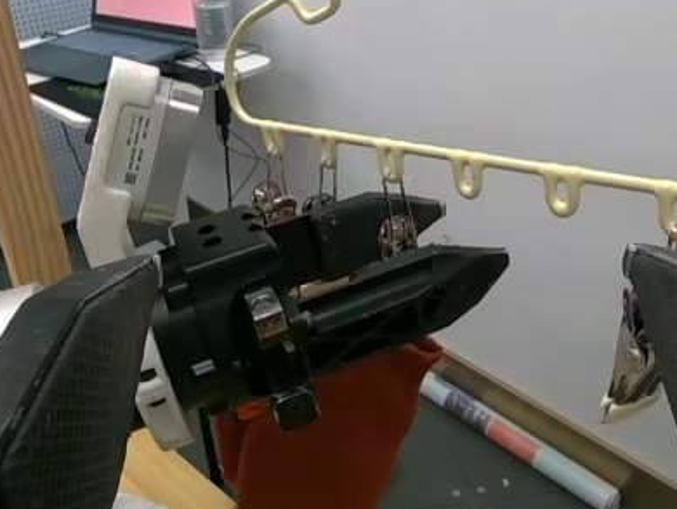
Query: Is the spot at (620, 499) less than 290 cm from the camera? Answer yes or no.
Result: yes
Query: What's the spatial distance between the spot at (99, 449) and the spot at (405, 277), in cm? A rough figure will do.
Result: 16 cm
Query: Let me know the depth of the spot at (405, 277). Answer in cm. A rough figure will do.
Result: 23 cm
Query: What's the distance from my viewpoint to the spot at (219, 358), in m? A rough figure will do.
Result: 0.22 m
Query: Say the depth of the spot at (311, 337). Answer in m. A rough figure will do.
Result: 0.22 m
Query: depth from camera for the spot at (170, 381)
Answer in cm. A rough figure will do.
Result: 22 cm
